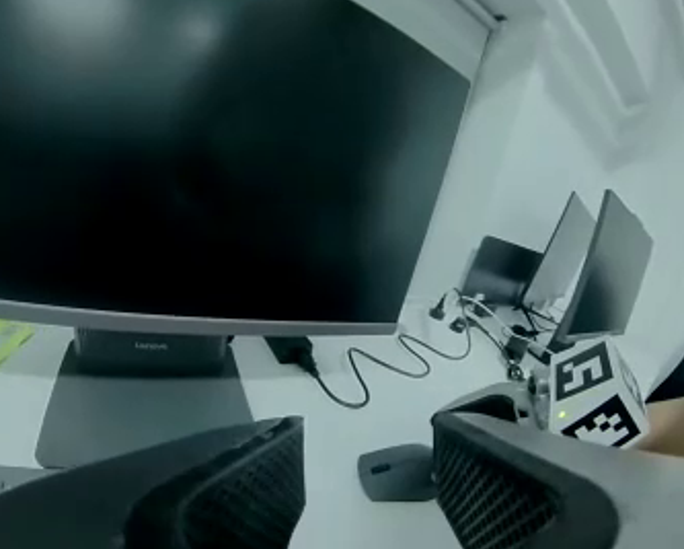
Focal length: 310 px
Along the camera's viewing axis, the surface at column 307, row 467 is 29 centimeters out.
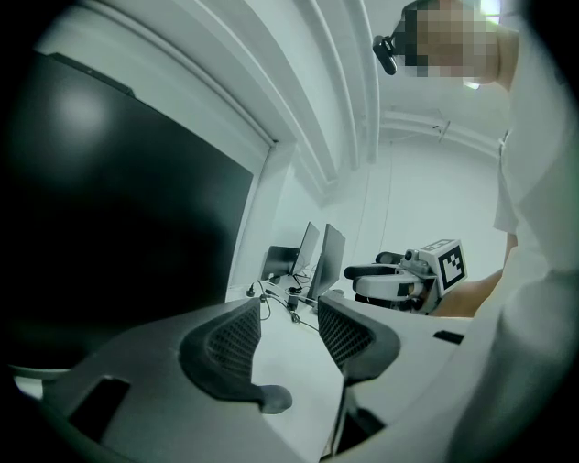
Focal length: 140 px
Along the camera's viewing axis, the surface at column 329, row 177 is 169 centimeters out.
